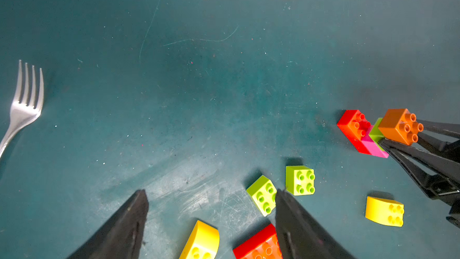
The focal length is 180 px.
Q1. Trading the positions of the metal fork at 24,109 and the lime green brick at 376,132, which of them, the metal fork at 24,109 or the lime green brick at 376,132, moves to the right?
A1. the metal fork

Q2. If a line-scan sensor read this frame column by column starting from the left edge, which would it capture first, the red brick at 352,124 or the metal fork at 24,109?
A2. the metal fork

Q3. Would you disagree or agree that, from the camera's view, the lime green brick at 376,132 is not on the gripper's right?
A3. disagree

Q4. If each half of the frame held a separate inventory, which half's inventory, right or left, would be missing the red brick at 352,124?
A4. left

